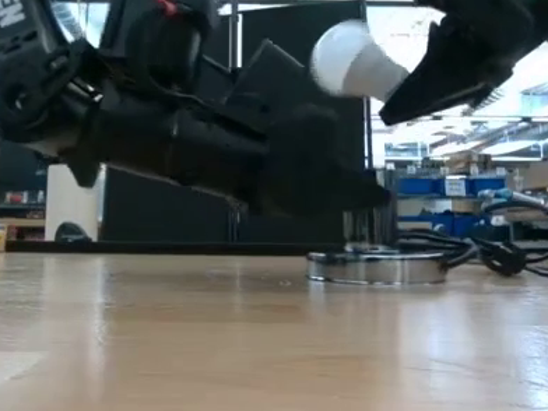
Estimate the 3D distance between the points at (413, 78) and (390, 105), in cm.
2.6
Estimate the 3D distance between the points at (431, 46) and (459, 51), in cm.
2.5
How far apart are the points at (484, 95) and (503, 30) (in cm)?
14.8
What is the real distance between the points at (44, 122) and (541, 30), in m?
0.359
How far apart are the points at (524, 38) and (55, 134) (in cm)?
30.2
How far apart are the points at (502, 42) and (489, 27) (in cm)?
1.2
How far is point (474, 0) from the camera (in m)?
0.282
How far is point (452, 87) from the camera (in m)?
0.341
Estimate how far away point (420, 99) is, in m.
0.356
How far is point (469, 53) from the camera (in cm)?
32.3
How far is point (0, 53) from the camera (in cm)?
31.1
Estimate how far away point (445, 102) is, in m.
0.388
